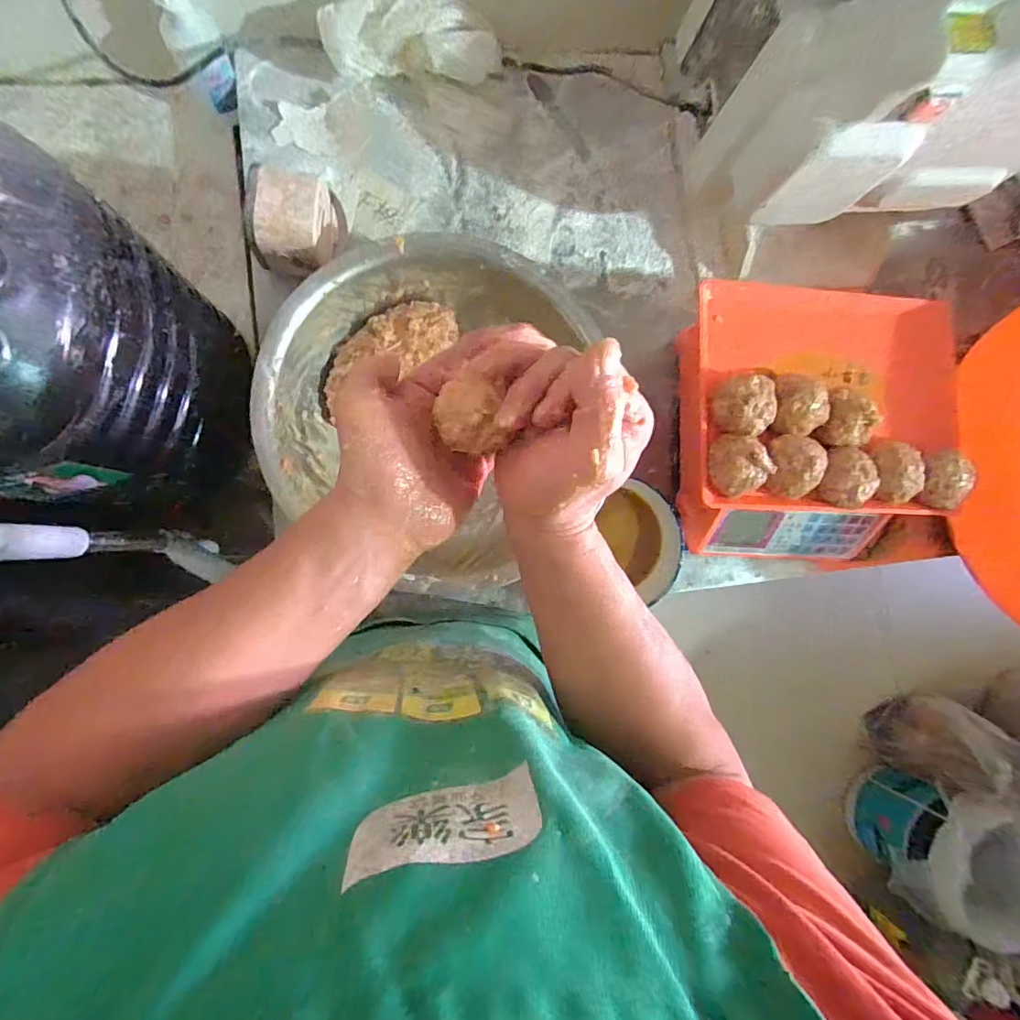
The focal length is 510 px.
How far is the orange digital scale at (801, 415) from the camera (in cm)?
56.2
